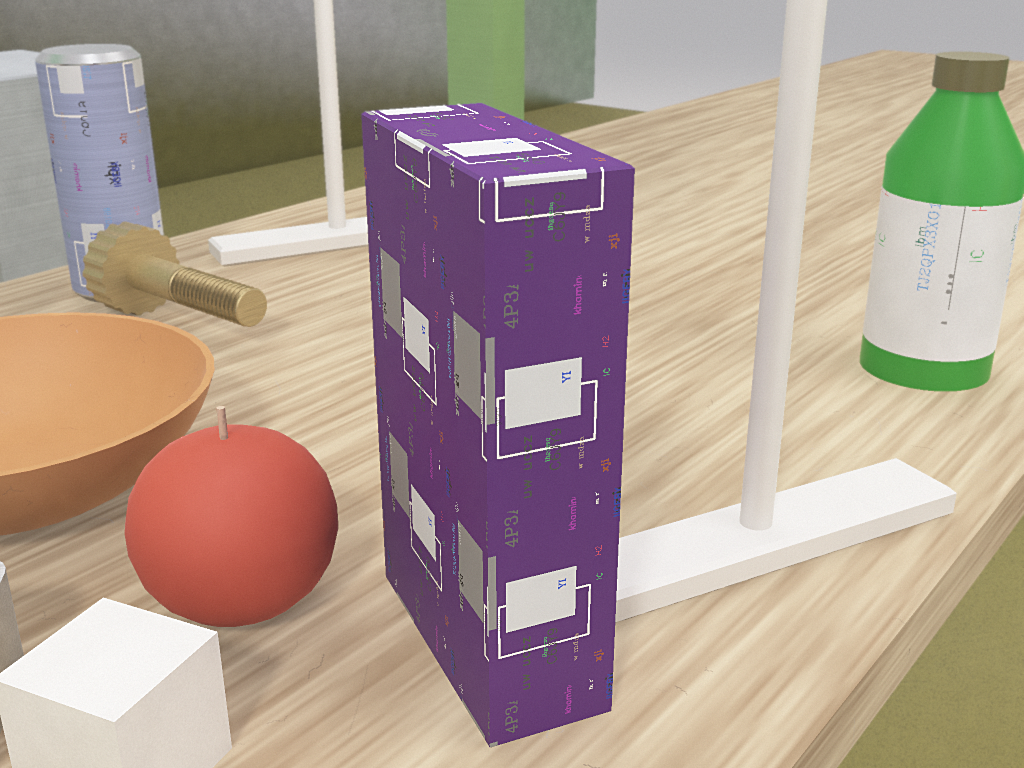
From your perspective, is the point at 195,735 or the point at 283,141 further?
the point at 283,141

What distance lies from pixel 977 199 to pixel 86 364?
0.39 metres

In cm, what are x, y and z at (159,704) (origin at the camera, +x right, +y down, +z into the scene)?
(-8.5, 7.7, 27.2)

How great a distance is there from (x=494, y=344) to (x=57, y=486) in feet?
0.61

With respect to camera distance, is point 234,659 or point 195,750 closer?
point 195,750

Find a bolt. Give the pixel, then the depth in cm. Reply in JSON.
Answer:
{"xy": [147, 273], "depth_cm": 58.8}

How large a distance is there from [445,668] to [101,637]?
97 millimetres

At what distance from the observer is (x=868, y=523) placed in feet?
1.29

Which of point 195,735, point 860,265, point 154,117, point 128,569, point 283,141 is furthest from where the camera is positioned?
point 283,141

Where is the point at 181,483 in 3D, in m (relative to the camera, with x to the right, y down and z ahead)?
(-0.095, 0.029, 0.327)

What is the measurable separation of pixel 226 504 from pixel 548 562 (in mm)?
98

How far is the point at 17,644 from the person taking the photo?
32.9 centimetres

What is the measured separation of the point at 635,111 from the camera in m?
5.43

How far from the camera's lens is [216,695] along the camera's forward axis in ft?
0.96

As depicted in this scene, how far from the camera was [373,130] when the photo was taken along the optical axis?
310 mm

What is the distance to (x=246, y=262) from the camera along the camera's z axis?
698 mm

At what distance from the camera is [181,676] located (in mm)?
278

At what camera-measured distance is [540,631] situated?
0.29 m

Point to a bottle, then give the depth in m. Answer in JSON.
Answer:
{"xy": [946, 233], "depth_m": 0.492}
